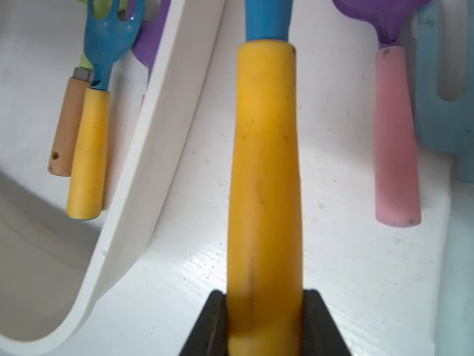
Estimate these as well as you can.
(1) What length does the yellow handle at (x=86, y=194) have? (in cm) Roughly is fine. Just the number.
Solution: 10
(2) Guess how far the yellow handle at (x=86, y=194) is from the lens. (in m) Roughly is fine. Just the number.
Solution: 0.22
